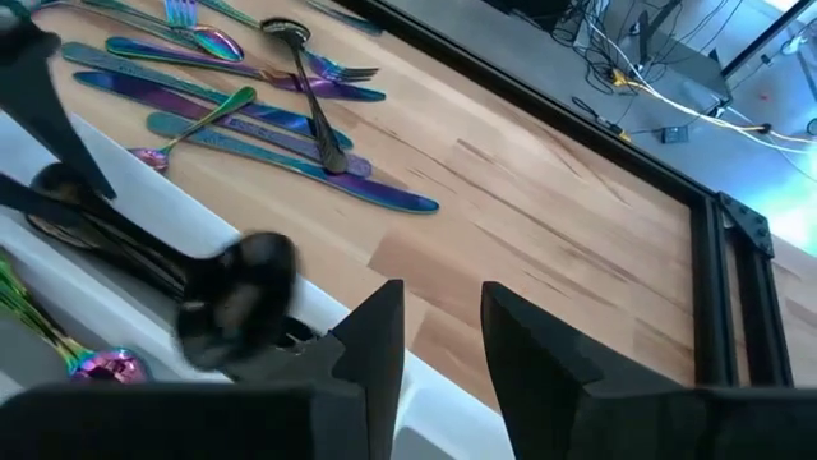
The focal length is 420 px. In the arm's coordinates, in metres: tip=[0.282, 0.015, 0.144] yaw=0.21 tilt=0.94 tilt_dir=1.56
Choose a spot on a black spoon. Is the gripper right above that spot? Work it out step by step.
Black spoon: at (278, 27)
Where the gripper would land: (344, 398)
Gap right in the picture ≈ -0.090 m
Gap up in the picture ≈ 0.328 m
Picture right, in the arm's axes = (cos(yaw), sin(yaw)) = (cos(0.21), sin(0.21)) = (0.978, 0.208)
Picture up, in the arm's axes = (-sin(yaw), cos(yaw)) = (-0.208, 0.978)
Move = gap right * picture right + gap up * picture up = -0.090 * (0.978, 0.208) + 0.328 * (-0.208, 0.978) = (-0.156, 0.302) m
New position = tip + move = (0.282, 0.015) + (-0.156, 0.302) = (0.126, 0.317) m
Distance to move = sqrt((-0.156)^2 + 0.302^2) = 0.340 m
Lined up (within 0.02 m)? 0.340 >= 0.02, so no
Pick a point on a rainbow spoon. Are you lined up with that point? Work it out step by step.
Rainbow spoon: at (111, 364)
Where the gripper would land: (344, 398)
Gap right in the picture ≈ -0.118 m
Gap up in the picture ≈ 0.006 m
Picture right, in the arm's axes = (cos(yaw), sin(yaw)) = (cos(0.21), sin(0.21)) = (0.978, 0.208)
Picture up, in the arm's axes = (-sin(yaw), cos(yaw)) = (-0.208, 0.978)
Move = gap right * picture right + gap up * picture up = -0.118 * (0.978, 0.208) + 0.006 * (-0.208, 0.978) = (-0.117, -0.019) m
New position = tip + move = (0.282, 0.015) + (-0.117, -0.019) = (0.165, -0.004) m
Distance to move = sqrt((-0.117)^2 + (-0.019)^2) = 0.119 m
Lined up (within 0.02 m)? 0.119 >= 0.02, so no
